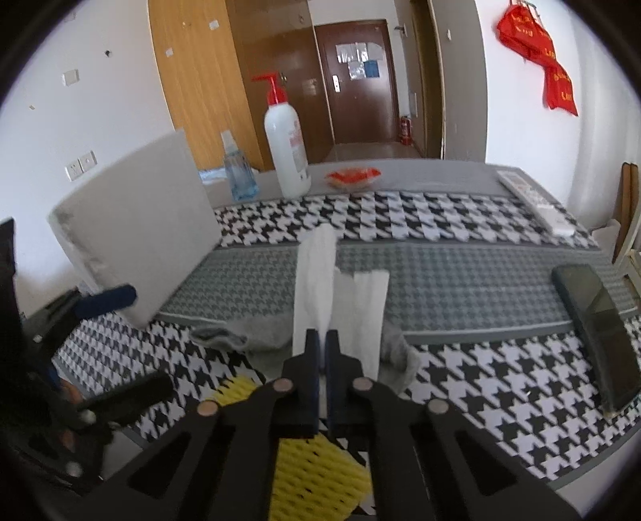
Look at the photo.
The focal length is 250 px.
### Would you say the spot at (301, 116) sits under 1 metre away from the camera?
Nope

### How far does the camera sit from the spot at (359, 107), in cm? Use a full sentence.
In camera coordinates, the spot at (359, 107) has a depth of 296.0 centimetres.

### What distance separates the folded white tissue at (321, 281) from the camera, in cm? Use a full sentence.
From the viewpoint of this photo, the folded white tissue at (321, 281) is 14.7 centimetres away.

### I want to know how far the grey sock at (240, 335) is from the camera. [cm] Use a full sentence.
Along the camera's viewing axis, the grey sock at (240, 335) is 15.5 centimetres out.

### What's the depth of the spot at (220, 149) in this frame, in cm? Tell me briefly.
The depth of the spot at (220, 149) is 131.5 centimetres.

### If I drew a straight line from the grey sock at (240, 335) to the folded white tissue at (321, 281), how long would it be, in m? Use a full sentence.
The direct distance between the grey sock at (240, 335) and the folded white tissue at (321, 281) works out to 0.066 metres.

